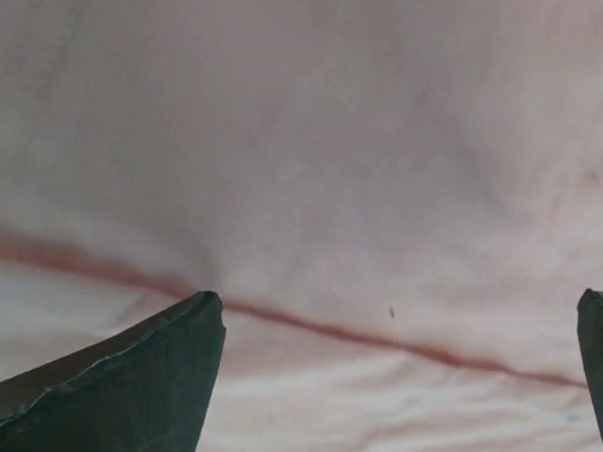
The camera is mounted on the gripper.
How far is pixel x=82, y=430 from where the picture was taken? Answer in a sentence.

From the viewpoint of this photo, pixel x=82, y=430 is 9.1 centimeters away.

Which object lies further away from the lens, pixel x=558, y=387 or pixel x=559, y=151? Answer in a sentence.

Looking at pixel x=558, y=387 and pixel x=559, y=151, the one further back is pixel x=558, y=387.

I'm trying to figure out if pixel x=86, y=358 or pixel x=581, y=8 is closer to the camera. Which? Answer in a sentence.

Of pixel x=86, y=358 and pixel x=581, y=8, the camera is closer to pixel x=86, y=358.

Along the viewing direction, how far away is pixel x=36, y=174? Answer in a sentence.

The camera is separated from pixel x=36, y=174 by 14.6 centimeters.

Camera distance of pixel x=215, y=72? Answer in a sentence.

Pixel x=215, y=72 sits 14.1 centimeters from the camera.

